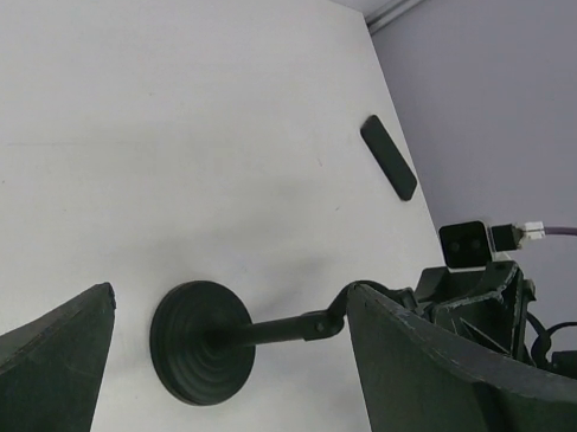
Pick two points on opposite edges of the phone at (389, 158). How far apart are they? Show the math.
Actual size ≈ 14.9 cm
Edge pixels: (366, 121), (412, 195)
Size in pixels = √((412 - 366)² + (195 - 121)²) = 87 px
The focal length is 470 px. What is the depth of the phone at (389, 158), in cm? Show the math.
Depth = focal length × actual size / size in pixels = 470 × 14.9 / 87 = 80.5 cm
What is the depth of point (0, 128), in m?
0.355
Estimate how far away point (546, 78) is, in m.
0.722
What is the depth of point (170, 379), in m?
0.390
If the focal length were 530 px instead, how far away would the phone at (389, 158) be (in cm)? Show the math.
Depth = focal length × actual size / size in pixels = 530 × 14.9 / 87 = 90.8 cm
